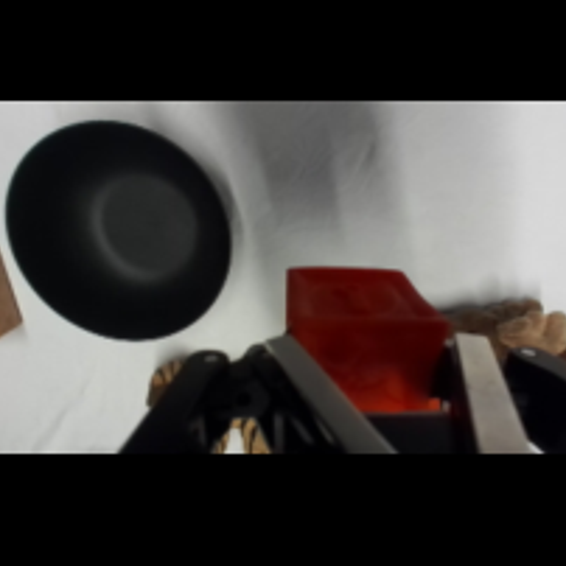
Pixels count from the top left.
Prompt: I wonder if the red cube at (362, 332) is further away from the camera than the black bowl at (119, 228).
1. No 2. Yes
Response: 1

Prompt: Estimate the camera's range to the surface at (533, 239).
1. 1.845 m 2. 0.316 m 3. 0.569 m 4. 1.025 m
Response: 2

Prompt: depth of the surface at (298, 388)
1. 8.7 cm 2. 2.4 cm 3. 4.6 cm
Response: 1

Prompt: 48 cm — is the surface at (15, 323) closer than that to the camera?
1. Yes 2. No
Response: 1

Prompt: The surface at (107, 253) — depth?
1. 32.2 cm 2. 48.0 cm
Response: 1

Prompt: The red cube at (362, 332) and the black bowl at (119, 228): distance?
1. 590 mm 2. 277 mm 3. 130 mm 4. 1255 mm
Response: 2

